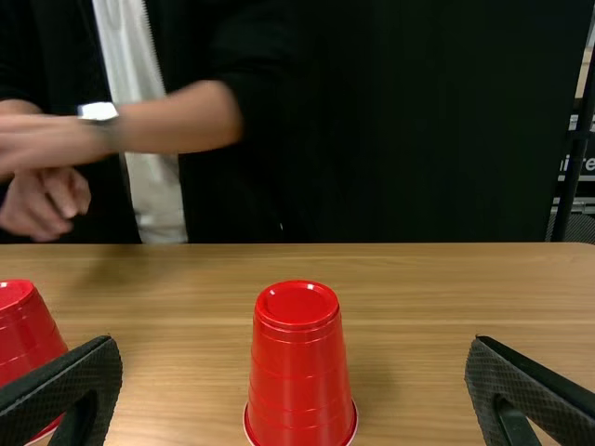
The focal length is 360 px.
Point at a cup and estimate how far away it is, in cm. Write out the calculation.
Location: (300, 404)
Edge pixels: (251, 363), (346, 363)
Span in pixels = 346 − 251 = 95 px
True span ≈ 7.1 cm
Depth = focal length × true span / span in pixels = 360 × 7.1 / 95 = 26.9 cm
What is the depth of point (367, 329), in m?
0.416
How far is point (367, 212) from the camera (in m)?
0.805
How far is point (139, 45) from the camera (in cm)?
53.8
